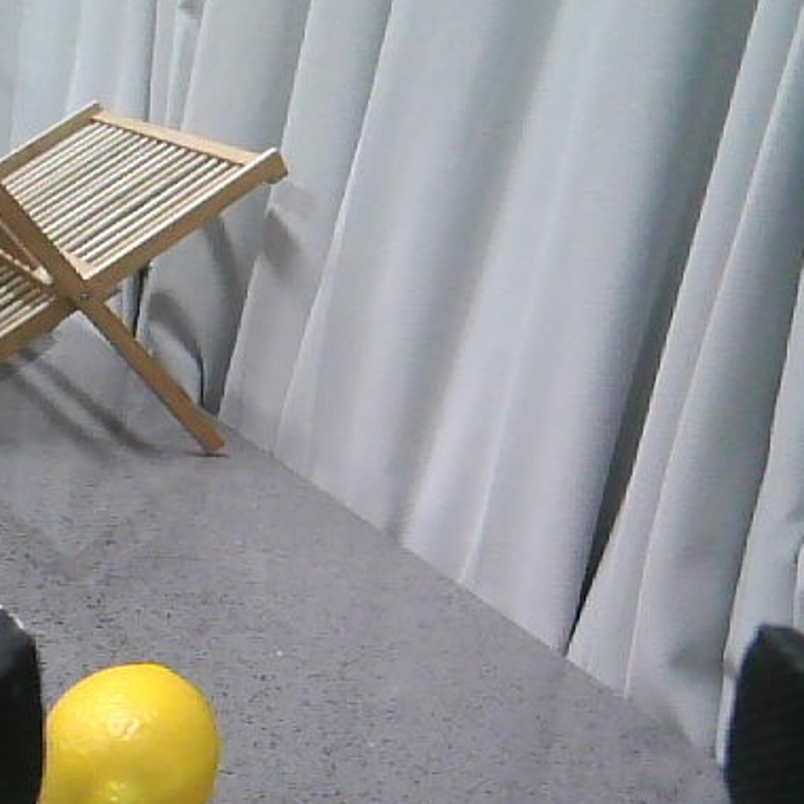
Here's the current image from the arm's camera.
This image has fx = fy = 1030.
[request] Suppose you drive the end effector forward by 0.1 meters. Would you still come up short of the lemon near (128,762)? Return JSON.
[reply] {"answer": true}
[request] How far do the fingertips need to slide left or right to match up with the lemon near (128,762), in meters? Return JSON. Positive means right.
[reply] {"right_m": -0.091}
